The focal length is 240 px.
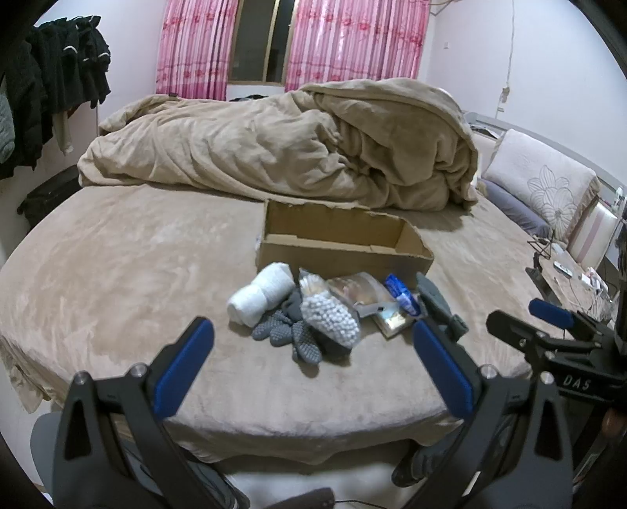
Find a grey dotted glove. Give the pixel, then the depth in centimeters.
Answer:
(290, 336), 25.9 centimeters

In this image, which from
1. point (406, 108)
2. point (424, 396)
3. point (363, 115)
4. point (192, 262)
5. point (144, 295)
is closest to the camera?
point (424, 396)

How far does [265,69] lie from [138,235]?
112.44 inches

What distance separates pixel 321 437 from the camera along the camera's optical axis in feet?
0.66

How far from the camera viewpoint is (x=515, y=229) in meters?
0.76

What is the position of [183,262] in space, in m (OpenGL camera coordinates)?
(-0.191, -0.014, -0.323)

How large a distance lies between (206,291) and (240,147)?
0.36m

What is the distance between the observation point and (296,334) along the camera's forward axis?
0.25 metres

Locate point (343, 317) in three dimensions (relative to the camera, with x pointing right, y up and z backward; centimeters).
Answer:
(3.1, -6.3, -22.9)

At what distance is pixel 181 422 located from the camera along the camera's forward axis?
0.548ft

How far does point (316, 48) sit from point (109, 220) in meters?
2.78

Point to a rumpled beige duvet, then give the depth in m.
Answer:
(297, 144), 0.479 m

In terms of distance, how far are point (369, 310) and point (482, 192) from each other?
127.7 cm

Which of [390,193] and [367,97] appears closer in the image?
[367,97]

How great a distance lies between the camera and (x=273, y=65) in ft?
7.21

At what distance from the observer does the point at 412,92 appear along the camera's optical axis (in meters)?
0.38

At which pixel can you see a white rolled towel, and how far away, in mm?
[260, 297], 258 mm

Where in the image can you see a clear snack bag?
[359,292]

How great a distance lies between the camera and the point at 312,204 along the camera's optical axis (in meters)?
0.39

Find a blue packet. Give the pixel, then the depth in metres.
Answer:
(401, 292), 0.289 metres

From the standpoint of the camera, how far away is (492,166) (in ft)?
3.74

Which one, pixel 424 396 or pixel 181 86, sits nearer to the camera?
pixel 424 396
